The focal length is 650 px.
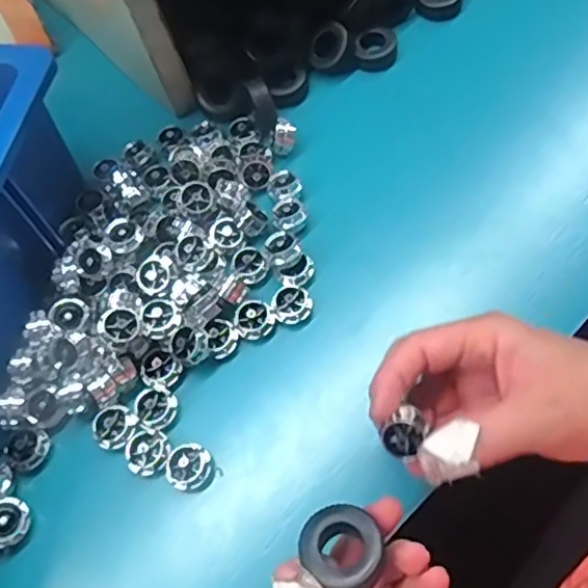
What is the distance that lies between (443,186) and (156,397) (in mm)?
237

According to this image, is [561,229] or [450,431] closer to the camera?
[450,431]

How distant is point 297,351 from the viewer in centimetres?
40.6

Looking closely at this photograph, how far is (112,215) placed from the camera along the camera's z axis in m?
0.45

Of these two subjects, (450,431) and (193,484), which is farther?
(193,484)

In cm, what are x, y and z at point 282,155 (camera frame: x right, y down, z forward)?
(-0.8, -10.0, 46.6)

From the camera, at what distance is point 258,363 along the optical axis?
40.5 cm

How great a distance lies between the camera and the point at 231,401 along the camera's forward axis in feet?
1.29

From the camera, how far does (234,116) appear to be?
498mm

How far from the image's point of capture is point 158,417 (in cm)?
39.1

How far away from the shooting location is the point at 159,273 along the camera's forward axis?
410 millimetres

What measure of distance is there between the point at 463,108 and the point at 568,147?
0.265ft

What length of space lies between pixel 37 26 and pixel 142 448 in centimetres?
37.7

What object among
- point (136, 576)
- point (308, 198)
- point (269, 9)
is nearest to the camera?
point (136, 576)

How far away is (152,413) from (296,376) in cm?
8.8

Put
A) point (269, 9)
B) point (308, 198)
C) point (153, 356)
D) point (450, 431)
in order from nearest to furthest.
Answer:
point (450, 431) < point (153, 356) < point (308, 198) < point (269, 9)

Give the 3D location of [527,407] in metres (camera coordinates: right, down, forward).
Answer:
(0.101, 0.049, 0.282)

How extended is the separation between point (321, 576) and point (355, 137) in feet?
1.00

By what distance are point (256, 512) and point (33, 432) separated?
142 mm

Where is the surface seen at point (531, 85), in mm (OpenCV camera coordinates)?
(177, -155, 474)

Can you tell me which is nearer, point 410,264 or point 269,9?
point 410,264

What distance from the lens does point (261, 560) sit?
13.94 inches

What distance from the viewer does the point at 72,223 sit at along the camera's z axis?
0.46 m
